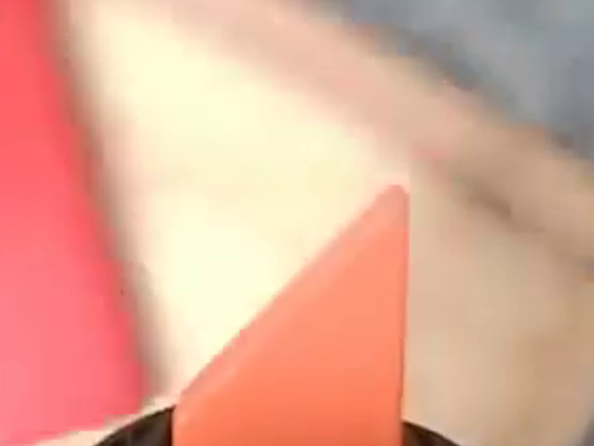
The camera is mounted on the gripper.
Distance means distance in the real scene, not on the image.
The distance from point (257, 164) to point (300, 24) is 0.02 m.
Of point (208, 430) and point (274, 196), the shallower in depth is point (208, 430).
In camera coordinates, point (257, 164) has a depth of 0.15 m.
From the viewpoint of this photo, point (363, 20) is 0.15 m away.
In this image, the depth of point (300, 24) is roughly 0.15 m.
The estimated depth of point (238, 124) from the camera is 0.15 m.
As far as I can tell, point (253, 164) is 0.15 m from the camera.
